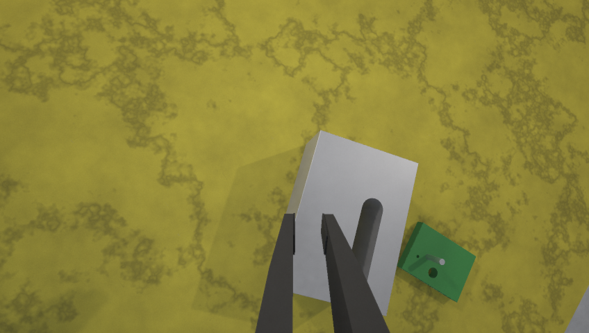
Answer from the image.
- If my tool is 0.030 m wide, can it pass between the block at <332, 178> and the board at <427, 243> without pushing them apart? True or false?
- True.
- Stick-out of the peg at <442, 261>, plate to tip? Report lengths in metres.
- 0.024 m.
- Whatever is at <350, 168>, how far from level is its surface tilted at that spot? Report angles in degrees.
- 0 degrees.
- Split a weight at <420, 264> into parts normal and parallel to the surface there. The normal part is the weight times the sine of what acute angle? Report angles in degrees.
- 90 degrees.
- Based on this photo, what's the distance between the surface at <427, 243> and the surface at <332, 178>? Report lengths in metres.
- 0.178 m.
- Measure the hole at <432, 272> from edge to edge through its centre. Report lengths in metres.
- 0.013 m.
